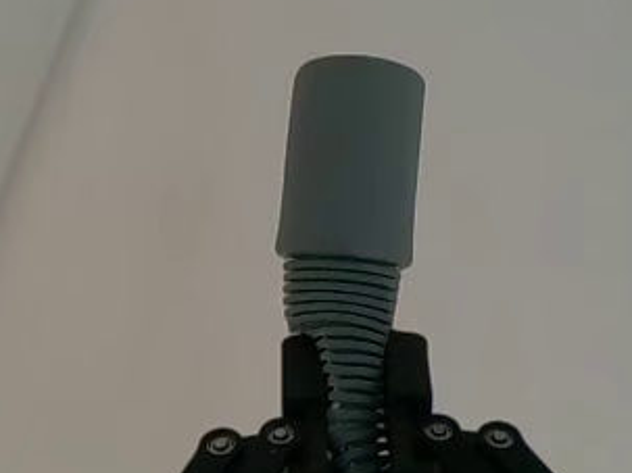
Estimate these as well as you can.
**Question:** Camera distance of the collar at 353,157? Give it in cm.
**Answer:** Along the camera's viewing axis, the collar at 353,157 is 17.0 centimetres out.

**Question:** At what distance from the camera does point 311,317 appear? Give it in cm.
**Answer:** Looking through the camera, point 311,317 is about 16.5 centimetres away.

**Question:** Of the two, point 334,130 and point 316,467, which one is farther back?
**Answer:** As for point 334,130 and point 316,467, the farther away is point 334,130.

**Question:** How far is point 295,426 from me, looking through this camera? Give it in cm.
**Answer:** The distance from the camera to point 295,426 is 15.2 centimetres.

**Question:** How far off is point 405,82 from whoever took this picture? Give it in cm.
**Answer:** From the viewpoint of this photo, point 405,82 is 17.5 centimetres away.

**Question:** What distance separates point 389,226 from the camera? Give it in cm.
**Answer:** Point 389,226 is at a depth of 17.1 centimetres.

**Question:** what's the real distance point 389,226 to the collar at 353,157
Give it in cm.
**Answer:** The distance separating point 389,226 and the collar at 353,157 is roughly 1.6 centimetres.

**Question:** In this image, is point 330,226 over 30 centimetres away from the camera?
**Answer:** No.

